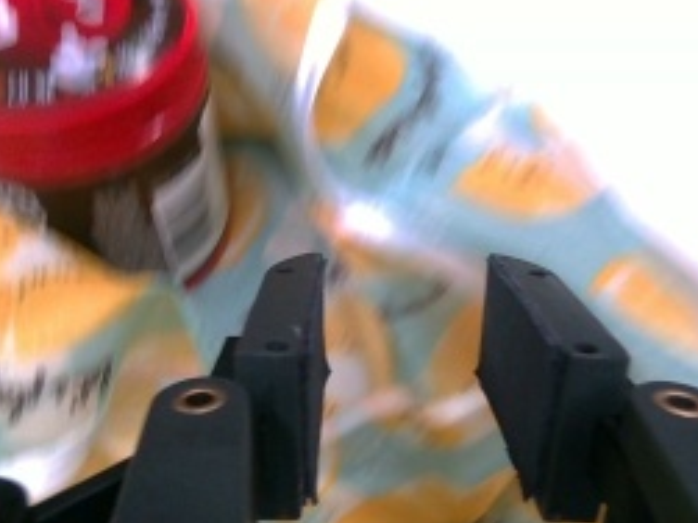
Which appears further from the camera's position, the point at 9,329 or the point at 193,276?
the point at 193,276

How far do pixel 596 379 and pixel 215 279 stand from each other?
0.129m

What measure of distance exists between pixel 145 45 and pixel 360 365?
0.090 meters

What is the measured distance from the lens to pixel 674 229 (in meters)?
0.203

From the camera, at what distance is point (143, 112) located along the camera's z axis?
124 mm

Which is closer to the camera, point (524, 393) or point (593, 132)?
point (524, 393)

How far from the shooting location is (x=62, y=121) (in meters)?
0.115

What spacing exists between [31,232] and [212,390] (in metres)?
0.089

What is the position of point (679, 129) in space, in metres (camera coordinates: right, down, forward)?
(0.127, -0.050, 0.232)

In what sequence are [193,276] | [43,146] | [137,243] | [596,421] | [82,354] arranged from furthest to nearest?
[193,276], [137,243], [43,146], [82,354], [596,421]

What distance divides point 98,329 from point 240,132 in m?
0.116

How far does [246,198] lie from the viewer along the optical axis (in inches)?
7.71

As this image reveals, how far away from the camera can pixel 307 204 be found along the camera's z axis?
0.621 ft

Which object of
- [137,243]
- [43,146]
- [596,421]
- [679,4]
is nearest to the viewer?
[596,421]

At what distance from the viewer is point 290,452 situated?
72mm

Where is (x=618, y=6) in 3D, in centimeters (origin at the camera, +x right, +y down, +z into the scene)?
(12.2, -11.5, 27.6)

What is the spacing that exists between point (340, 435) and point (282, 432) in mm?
82

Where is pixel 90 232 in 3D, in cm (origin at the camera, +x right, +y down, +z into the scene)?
(-6.0, -0.7, 14.0)

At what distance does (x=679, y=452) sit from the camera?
60 millimetres

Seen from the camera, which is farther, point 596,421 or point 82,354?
point 82,354

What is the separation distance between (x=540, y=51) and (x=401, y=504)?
7.71 inches

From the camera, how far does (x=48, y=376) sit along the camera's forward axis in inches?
3.61

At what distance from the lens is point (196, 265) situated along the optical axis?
0.563ft
